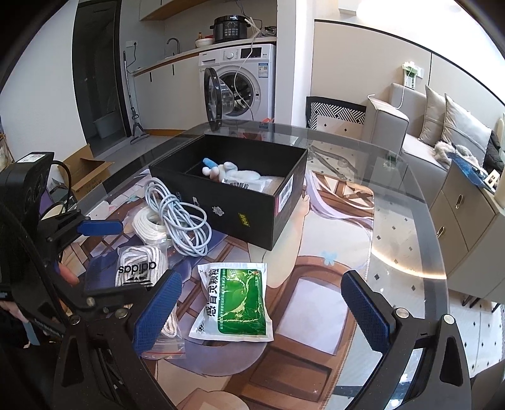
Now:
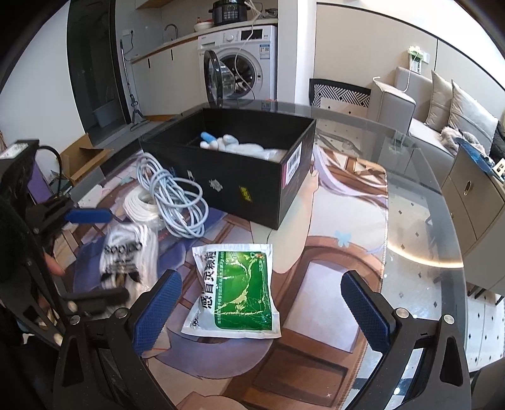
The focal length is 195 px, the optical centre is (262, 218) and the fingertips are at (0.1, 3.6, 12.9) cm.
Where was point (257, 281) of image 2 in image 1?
[254, 294]
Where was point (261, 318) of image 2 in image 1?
[256, 324]
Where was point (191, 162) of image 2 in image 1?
[196, 189]
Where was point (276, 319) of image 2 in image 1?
[269, 325]
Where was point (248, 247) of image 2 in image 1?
[246, 265]
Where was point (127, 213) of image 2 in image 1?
[136, 231]
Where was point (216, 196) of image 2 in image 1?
[218, 219]
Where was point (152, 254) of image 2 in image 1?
[163, 270]
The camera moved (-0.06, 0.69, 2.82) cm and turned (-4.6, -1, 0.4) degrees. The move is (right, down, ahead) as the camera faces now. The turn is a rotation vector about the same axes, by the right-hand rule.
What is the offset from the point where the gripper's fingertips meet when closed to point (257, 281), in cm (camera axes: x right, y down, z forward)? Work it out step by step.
Match in image 1: (254, 294)
Lens distortion: small
Without the rotation = (254, 294) rotated by (4.6, 1, -0.4) degrees = (258, 276)
Shift in y = 276 - 281 = -5 px, too small to triangulate
Depth by eye: about 14.1 cm
Right of the camera: about -0.3 cm
Down from the camera: about 4.7 cm
Offset = (right, down, depth) - fingertips = (-0.3, 4.7, 14.1) - (0.1, 3.6, 12.9) = (-0.4, 1.1, 1.2) cm
Would closing now pinch that exact spot? maybe
